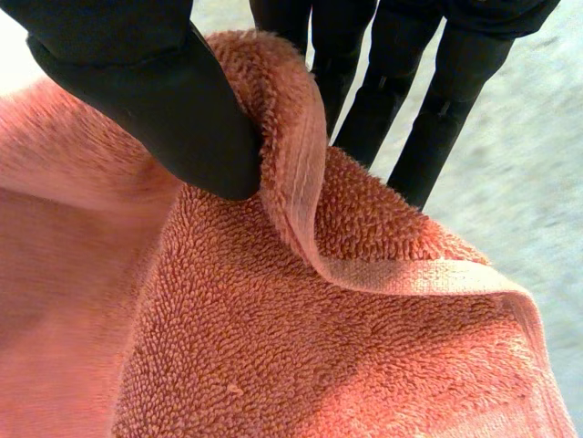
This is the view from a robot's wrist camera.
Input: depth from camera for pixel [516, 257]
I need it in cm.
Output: 51.4
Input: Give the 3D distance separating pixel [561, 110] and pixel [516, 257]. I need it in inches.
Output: 8.4
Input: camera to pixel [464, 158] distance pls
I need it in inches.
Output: 21.4
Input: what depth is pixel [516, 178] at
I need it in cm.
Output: 51.4
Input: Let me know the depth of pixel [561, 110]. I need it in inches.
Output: 19.4
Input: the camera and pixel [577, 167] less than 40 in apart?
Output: yep
